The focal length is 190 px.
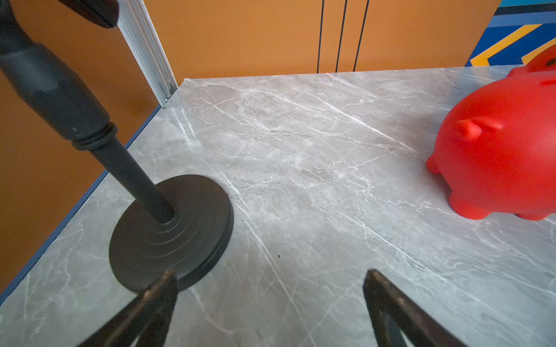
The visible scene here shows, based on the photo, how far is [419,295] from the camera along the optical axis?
0.474ft

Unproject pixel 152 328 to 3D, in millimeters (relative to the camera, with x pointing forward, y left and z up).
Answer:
(78, 48, -59)

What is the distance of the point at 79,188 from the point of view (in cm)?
25.8

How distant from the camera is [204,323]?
0.478 ft

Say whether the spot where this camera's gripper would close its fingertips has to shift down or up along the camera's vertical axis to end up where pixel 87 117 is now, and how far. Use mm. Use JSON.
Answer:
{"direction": "up", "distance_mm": 77}

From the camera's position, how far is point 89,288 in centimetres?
16.8

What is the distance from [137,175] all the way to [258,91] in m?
0.276

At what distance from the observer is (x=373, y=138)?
10.10 inches

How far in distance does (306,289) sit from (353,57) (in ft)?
1.300

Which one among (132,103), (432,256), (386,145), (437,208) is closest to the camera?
(432,256)

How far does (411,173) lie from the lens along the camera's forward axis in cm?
21.6

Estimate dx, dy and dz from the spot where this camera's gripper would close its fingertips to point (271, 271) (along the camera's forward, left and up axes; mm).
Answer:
(69, 1, -29)

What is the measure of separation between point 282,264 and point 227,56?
1.270 feet

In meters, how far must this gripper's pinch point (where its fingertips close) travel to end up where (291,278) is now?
0.074

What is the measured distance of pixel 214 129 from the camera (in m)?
0.303

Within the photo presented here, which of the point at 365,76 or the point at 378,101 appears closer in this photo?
the point at 378,101

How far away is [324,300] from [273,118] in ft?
0.766

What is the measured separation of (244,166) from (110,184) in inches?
6.70

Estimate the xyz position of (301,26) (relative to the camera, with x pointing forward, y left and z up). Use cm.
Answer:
(35.1, -5.4, 24.5)

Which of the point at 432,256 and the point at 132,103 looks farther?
the point at 132,103

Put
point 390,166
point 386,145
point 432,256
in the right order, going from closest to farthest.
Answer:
1. point 432,256
2. point 390,166
3. point 386,145

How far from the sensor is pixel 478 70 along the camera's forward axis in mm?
346

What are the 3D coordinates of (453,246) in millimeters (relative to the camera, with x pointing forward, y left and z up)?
(164, -154, -60)

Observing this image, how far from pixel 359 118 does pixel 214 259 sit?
25.8cm

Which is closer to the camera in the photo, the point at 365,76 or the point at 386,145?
the point at 386,145

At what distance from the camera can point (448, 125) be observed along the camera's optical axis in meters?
0.171

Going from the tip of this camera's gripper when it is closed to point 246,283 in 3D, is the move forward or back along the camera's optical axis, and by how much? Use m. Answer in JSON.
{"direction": "forward", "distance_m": 0.065}
